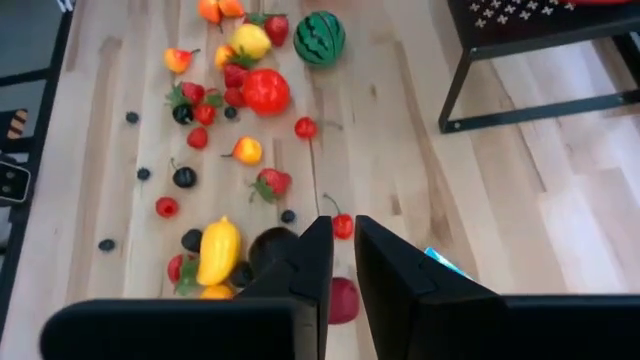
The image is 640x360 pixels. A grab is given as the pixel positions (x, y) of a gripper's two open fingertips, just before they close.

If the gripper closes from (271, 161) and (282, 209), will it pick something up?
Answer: Yes

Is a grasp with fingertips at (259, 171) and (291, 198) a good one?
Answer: Yes

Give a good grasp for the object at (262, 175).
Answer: [[263, 212], [285, 160]]

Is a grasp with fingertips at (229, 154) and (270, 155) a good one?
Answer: Yes

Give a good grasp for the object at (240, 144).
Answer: [[233, 168], [267, 140]]

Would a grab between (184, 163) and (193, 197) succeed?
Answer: Yes

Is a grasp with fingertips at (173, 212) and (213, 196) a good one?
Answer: No

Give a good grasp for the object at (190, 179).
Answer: [[170, 177], [205, 182]]

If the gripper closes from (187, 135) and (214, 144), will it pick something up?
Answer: Yes

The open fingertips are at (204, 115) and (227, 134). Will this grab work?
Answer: No

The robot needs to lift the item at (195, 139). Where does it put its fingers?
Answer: [[174, 151], [226, 133]]

